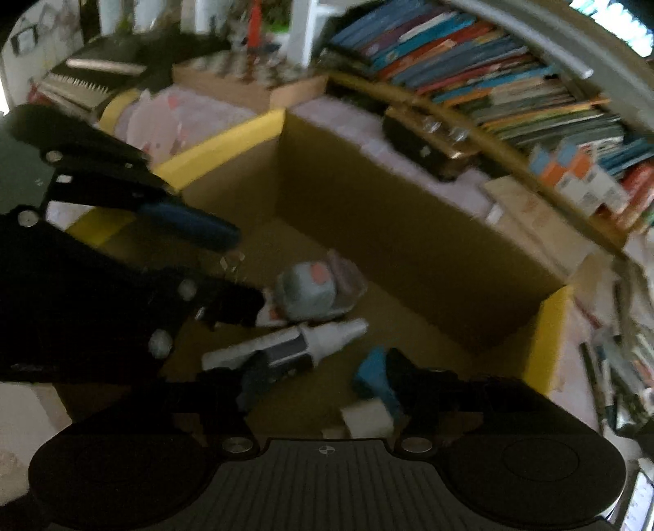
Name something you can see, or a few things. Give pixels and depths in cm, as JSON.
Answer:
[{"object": "box", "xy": [409, 245], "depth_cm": 21.3}]

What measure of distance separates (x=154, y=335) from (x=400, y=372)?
8.0 cm

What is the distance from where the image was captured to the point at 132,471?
0.042 m

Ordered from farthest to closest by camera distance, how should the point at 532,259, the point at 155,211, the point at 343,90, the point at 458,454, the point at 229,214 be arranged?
the point at 343,90, the point at 229,214, the point at 532,259, the point at 155,211, the point at 458,454

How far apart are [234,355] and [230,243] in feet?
0.262

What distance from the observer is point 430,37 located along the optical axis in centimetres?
37.9

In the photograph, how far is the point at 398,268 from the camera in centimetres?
23.5

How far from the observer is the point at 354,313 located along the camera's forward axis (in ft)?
0.822

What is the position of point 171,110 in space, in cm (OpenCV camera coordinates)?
(-18.6, -20.3, 28.4)

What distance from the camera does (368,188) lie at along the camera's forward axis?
203 millimetres

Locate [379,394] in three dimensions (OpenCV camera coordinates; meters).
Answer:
(0.034, 0.075, 0.193)

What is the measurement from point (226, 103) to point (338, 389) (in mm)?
467

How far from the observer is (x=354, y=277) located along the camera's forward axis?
221 mm

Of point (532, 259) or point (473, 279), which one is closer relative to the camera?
point (532, 259)

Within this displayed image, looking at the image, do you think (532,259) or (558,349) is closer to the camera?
(558,349)

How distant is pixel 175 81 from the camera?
0.458 metres

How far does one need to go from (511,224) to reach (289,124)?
0.318 metres

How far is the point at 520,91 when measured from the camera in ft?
1.181
